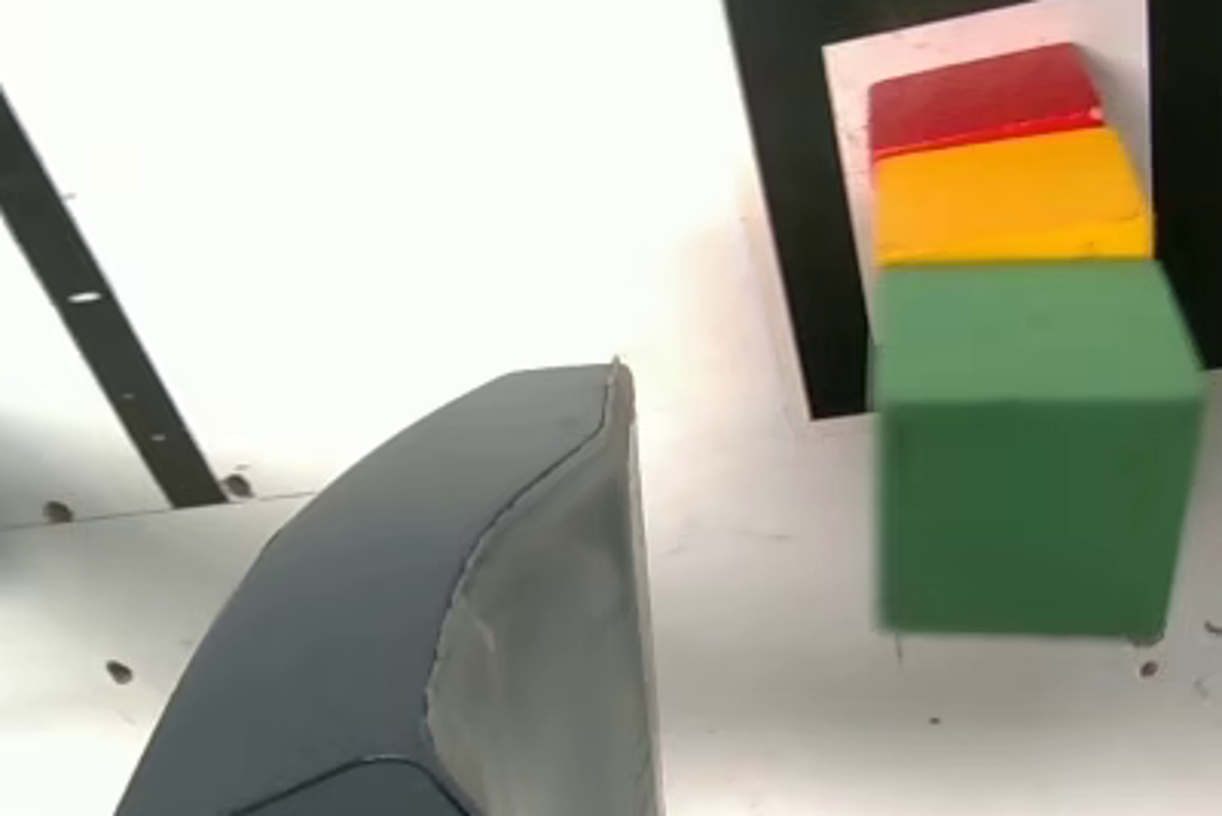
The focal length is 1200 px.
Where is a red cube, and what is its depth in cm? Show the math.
Pixel: (982, 99)
Endpoints: (868, 117), (1097, 82)
Size in pixels = sqrt((1097 - 868)**2 + (117 - 82)**2) = 232 px
Real size ~ 4.1 cm
Depth = focal length * real size / size in pixels = 1200 * 4.1 / 232 = 21.2 cm
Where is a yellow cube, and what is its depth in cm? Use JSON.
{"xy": [1009, 209], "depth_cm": 18.4}
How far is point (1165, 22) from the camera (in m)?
0.227
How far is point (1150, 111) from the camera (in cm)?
23.7
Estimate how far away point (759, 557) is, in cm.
32.1
